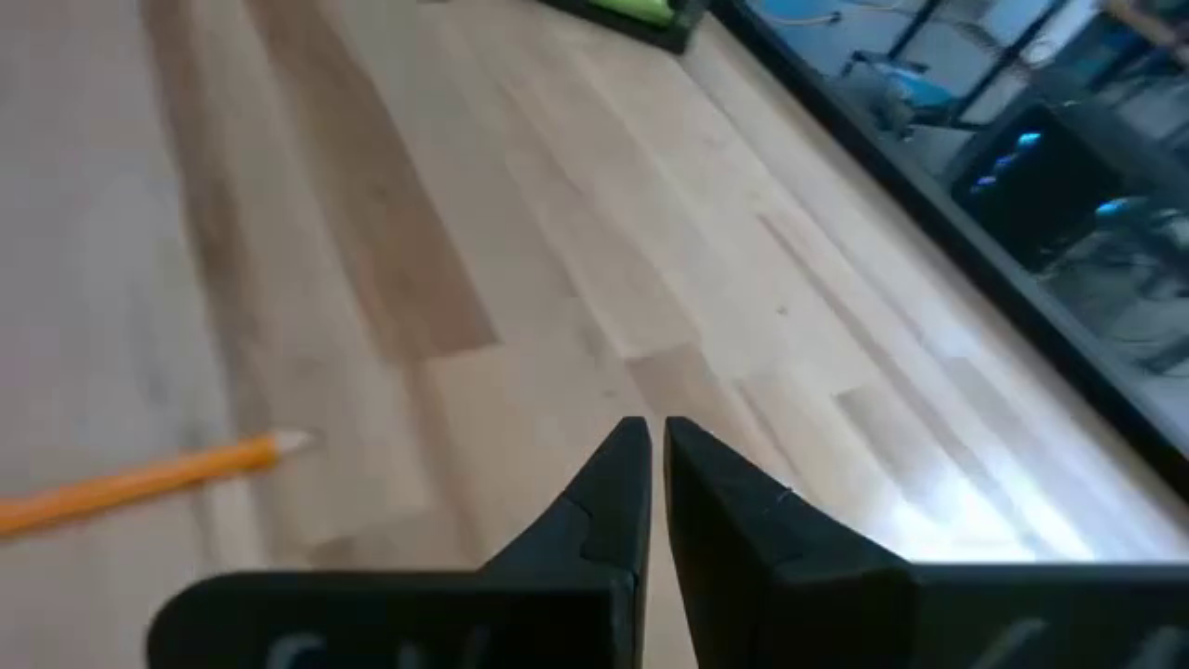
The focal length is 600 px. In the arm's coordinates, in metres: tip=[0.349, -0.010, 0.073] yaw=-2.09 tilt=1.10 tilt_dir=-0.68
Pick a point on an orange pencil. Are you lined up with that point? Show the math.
Orange pencil: at (39, 510)
Going straight down, the gripper lands at: (549, 591)
Error right in the picture ≈ -0.126 m
Error up in the picture ≈ 0.002 m
Picture right, in the arm's axes = (cos(yaw), sin(yaw)) = (cos(-2.09), sin(-2.09)) = (-0.496, -0.868)
Picture up, in the arm's axes = (-sin(yaw), cos(yaw)) = (0.868, -0.496)
Move = error right · picture right + error up · picture up = -0.126 · (-0.496, -0.868) + 0.002 · (0.868, -0.496) = (0.064, 0.108) m
Target = tip + move = (0.349, -0.010) + (0.064, 0.108) = (0.413, 0.098) m
Distance to move = √(0.064² + 0.108²) = 0.126 m
Lined up (within 0.02 m)? 0.126 ≥ 0.02, so no
